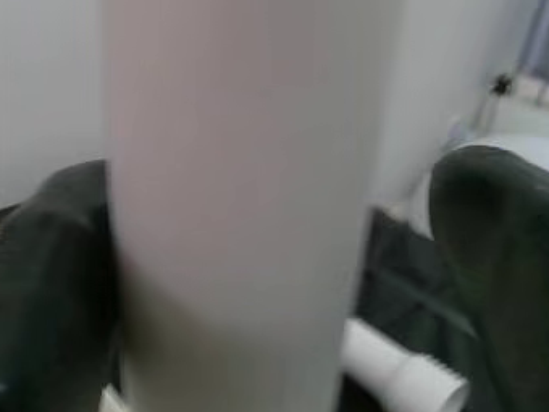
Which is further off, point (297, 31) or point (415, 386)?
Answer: point (415, 386)
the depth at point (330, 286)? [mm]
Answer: ~79 millimeters
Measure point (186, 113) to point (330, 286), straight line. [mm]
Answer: ~28 millimeters
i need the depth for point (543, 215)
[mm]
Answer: ~76 millimeters
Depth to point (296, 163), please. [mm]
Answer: ~68 millimeters
